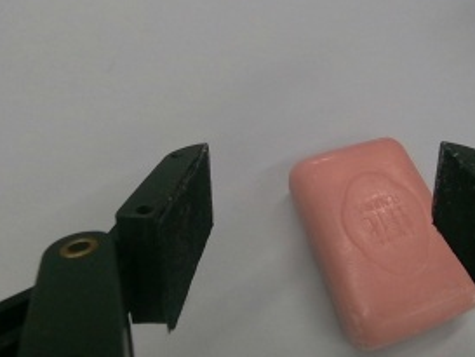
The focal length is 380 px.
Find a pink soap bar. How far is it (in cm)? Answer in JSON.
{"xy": [399, 284], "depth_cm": 13.5}
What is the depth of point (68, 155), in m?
0.19
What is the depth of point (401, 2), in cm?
26.3
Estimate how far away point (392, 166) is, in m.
0.16
